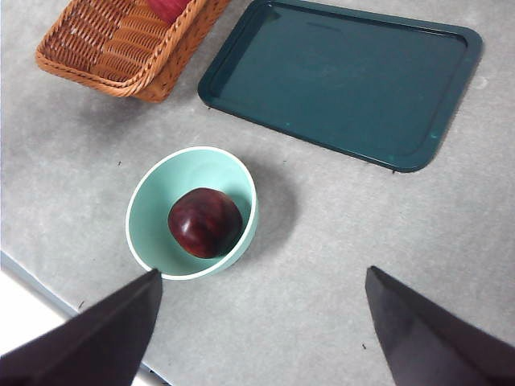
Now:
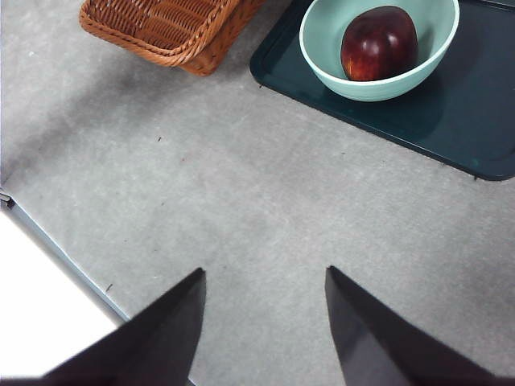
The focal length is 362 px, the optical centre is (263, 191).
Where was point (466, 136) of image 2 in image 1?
[383, 137]
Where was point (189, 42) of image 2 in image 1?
[139, 74]
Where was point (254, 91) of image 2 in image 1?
[204, 113]
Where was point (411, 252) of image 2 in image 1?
[346, 240]
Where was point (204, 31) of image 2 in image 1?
[152, 64]
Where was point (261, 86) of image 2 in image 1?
[209, 108]
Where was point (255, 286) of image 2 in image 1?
[216, 286]
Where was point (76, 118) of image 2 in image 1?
[38, 151]
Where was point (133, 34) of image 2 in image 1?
[88, 70]
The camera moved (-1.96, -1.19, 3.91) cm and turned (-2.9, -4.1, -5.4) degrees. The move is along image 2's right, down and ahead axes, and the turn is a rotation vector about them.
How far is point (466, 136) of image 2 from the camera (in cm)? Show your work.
Same point in image 1: (383, 137)
Lens distortion: small
With the camera's turn undone = (383, 137) rotated by (2.9, 4.1, 5.4) degrees = (419, 130)
Disparity in x = 419 − 466 = -47 px
Pixels from centre = 419 − 263 = 156 px
Depth = (focal length × move right − pixels from centre × move ahead) / disparity = (362 × (-1.96) − 156 × 3.91) / (-47) = (-709.52 − 609.96) / (-47) = -1319.48 / (-47) = 28.1 cm
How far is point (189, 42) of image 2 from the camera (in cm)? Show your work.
Same point in image 1: (139, 74)
Lens distortion: small
With the camera's turn undone = (139, 74) rotated by (2.9, 4.1, 5.4) degrees = (178, 46)
Disparity in x = 178 − 189 = -11 px
Pixels from centre = 178 − 263 = -85 px
Depth = (focal length × move right − pixels from centre × move ahead) / disparity = (362 × (-1.96) − (-85) × 3.91) / (-11) = (-709.52 − (-332.35)) / (-11) = -377.17 / (-11) = 34.3 cm
